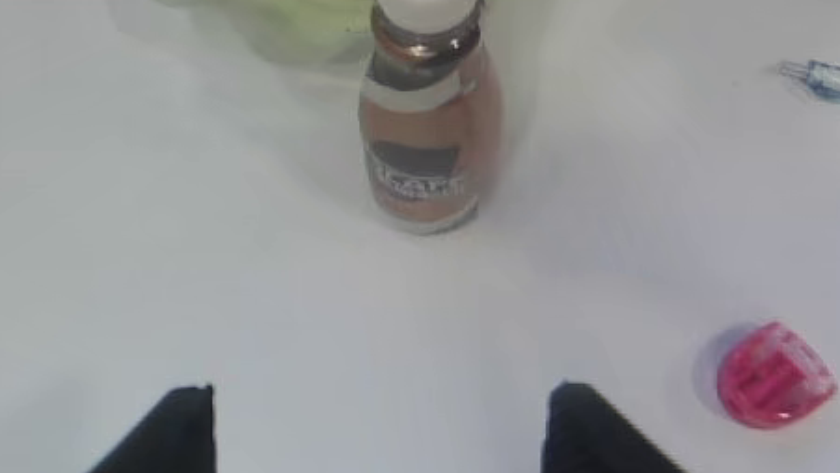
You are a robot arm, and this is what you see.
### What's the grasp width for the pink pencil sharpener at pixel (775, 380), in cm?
approx. 4.3 centimeters

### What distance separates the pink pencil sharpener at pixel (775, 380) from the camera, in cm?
approx. 36.3 centimeters

